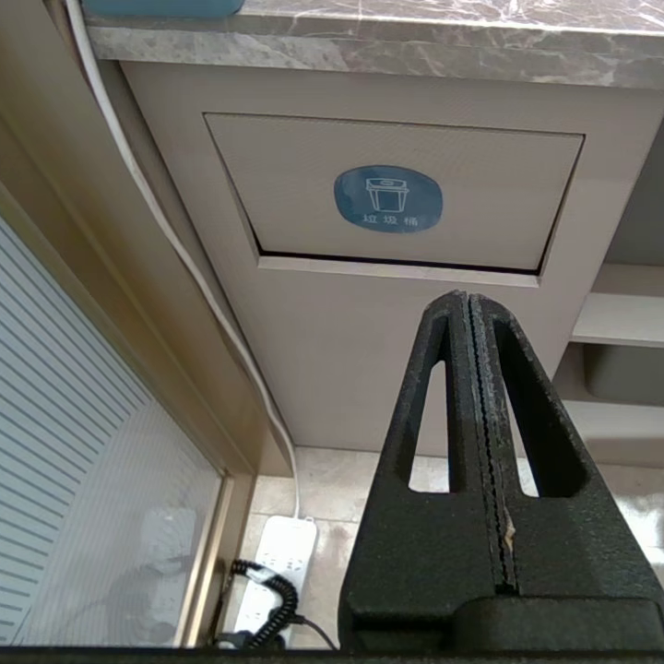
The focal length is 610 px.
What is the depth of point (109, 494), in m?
0.658
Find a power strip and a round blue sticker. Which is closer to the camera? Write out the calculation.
Power strip: pixel (289, 533), depth ≈ 104.5 cm
Round blue sticker: pixel (387, 196), depth ≈ 55.9 cm
Comparison: 55.9 < 104.5
Closer: round blue sticker
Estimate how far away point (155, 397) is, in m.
0.735
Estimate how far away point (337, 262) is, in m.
0.659
